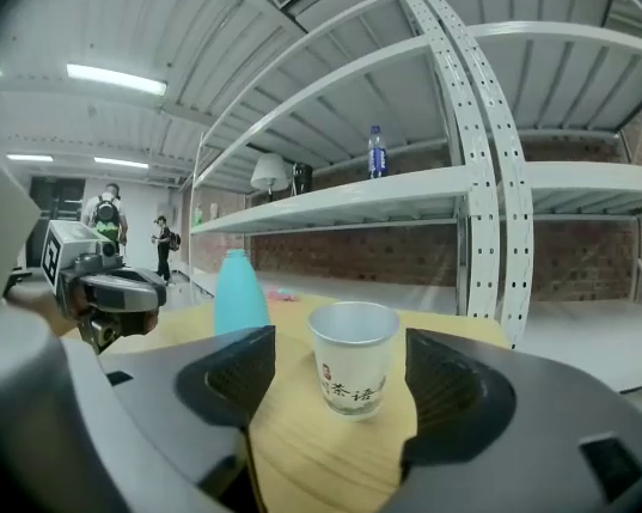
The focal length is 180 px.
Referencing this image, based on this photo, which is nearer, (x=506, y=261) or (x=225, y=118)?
(x=506, y=261)

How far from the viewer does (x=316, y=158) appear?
1040mm

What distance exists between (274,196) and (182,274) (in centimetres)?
451.3

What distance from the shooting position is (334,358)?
127mm

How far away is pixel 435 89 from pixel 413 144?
38.4 centimetres

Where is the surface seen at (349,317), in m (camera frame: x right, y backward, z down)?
(0.029, -0.180, 0.063)

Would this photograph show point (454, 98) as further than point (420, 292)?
No

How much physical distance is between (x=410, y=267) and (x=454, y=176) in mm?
729

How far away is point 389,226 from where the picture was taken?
3.202 feet

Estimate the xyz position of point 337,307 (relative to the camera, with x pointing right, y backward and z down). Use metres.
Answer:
(0.016, -0.179, 0.052)

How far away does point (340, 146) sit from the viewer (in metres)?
0.907

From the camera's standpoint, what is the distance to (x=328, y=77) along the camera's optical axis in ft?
1.386

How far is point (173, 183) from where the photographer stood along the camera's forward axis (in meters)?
4.227

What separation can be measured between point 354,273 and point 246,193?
142.9 cm

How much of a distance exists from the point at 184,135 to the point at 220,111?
1092 mm

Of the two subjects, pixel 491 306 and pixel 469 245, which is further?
pixel 469 245

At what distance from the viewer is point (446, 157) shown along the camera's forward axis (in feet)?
2.364

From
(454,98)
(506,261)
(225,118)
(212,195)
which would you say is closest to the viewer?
(454,98)

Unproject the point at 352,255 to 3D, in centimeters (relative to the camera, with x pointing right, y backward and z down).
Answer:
(19.9, -115.2, -0.6)

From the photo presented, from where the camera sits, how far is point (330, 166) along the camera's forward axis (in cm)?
113.5

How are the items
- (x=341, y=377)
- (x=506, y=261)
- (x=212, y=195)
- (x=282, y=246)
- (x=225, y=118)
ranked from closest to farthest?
(x=341, y=377) < (x=506, y=261) < (x=225, y=118) < (x=282, y=246) < (x=212, y=195)

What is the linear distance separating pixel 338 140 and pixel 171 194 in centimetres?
596.8

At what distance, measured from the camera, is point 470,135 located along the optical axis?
0.225 metres
